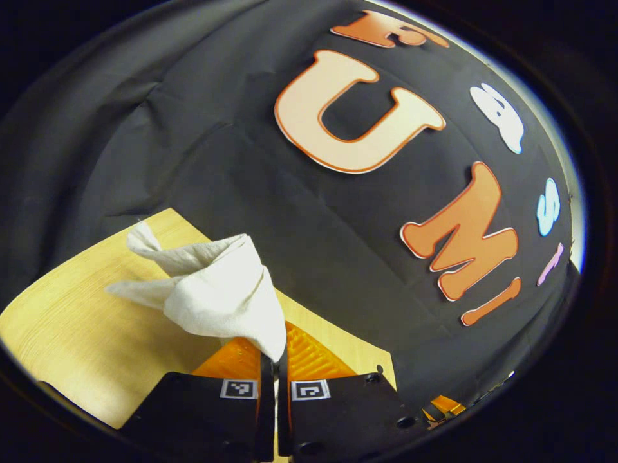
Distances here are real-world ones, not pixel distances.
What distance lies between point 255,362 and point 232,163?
0.490 metres

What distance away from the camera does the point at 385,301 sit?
1.945ft

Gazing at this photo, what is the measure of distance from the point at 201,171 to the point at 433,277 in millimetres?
736

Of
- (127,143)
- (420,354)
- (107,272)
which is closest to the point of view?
(107,272)

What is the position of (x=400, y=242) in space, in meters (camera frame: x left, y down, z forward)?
(-0.236, 0.030, 0.485)

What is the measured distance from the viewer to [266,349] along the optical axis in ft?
0.295

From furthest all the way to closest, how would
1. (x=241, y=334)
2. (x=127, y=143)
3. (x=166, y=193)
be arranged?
(x=166, y=193), (x=127, y=143), (x=241, y=334)

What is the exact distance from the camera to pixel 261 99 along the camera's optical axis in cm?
34.8

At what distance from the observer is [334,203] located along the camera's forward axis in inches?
18.83

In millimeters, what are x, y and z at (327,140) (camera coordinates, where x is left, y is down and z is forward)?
(-45, -212, 383)

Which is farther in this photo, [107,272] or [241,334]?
[107,272]

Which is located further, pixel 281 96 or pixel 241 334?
pixel 281 96

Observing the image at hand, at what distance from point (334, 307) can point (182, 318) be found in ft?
1.985

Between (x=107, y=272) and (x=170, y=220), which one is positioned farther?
(x=170, y=220)

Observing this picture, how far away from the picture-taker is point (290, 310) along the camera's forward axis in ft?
1.969

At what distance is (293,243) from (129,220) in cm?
48.7

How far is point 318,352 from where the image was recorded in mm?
92

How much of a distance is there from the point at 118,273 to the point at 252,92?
20.72 inches

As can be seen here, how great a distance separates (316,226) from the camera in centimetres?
52.2

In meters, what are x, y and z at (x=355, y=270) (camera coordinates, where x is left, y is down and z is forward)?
(-0.135, 0.124, 0.561)

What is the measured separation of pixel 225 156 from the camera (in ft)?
1.462

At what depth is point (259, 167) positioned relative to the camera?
456 millimetres

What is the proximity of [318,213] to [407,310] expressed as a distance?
1.626 ft
